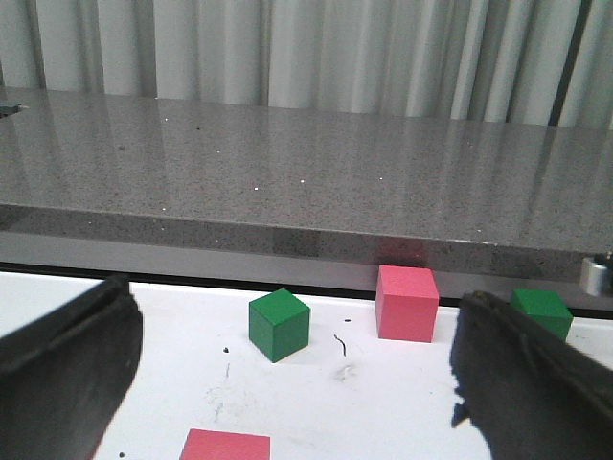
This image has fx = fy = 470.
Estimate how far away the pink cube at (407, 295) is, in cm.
52.8
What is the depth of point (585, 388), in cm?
6.4
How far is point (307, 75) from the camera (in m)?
1.123
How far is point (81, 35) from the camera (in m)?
1.146
